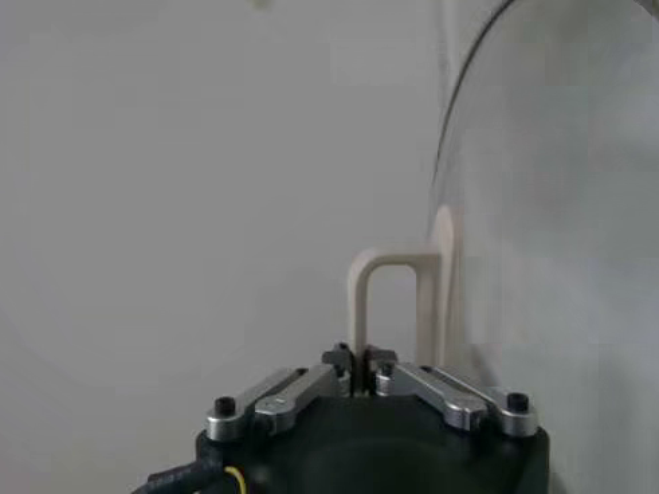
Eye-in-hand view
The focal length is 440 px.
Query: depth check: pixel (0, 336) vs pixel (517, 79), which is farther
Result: It's pixel (0, 336).
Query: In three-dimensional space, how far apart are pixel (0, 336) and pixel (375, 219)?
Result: Roughly 22.0 inches.
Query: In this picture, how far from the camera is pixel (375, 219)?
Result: Looks like 23.2 inches.
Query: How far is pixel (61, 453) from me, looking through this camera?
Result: Pixel (61, 453) sits about 26.2 inches away.
